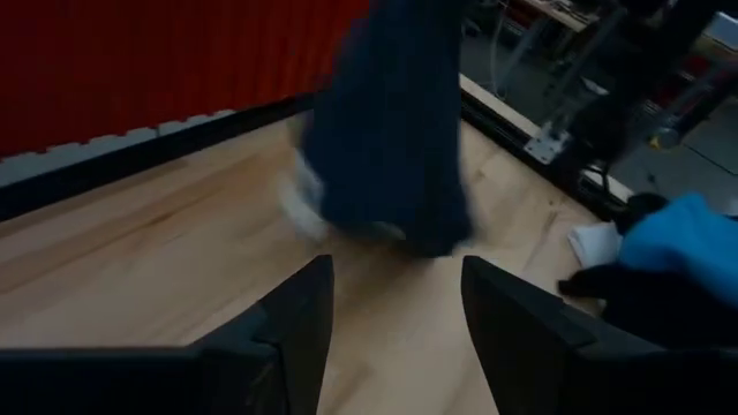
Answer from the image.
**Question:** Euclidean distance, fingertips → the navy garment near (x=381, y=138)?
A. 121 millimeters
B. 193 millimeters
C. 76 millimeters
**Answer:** B.

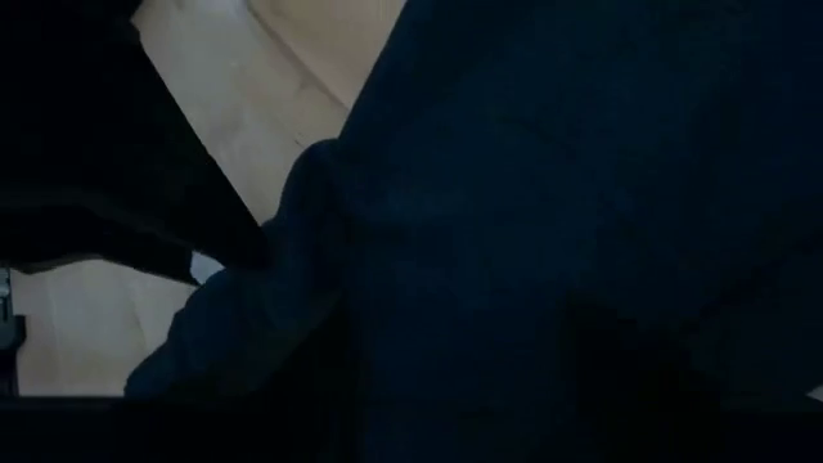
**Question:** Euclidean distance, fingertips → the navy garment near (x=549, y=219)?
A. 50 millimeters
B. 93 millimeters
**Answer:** A.

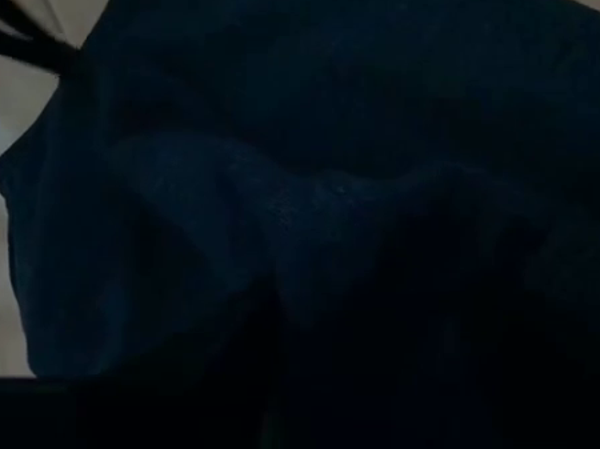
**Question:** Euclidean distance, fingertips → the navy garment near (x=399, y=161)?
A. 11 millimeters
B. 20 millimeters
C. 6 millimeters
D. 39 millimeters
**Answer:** D.

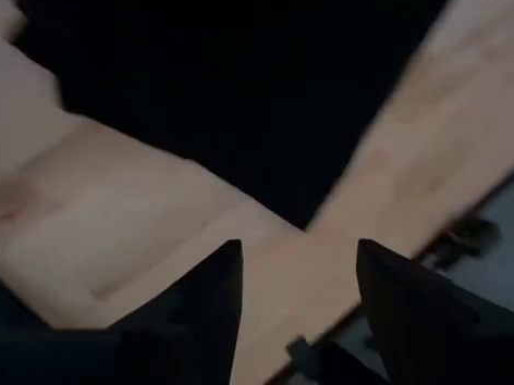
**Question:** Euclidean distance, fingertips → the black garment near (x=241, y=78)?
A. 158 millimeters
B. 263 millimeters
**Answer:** B.

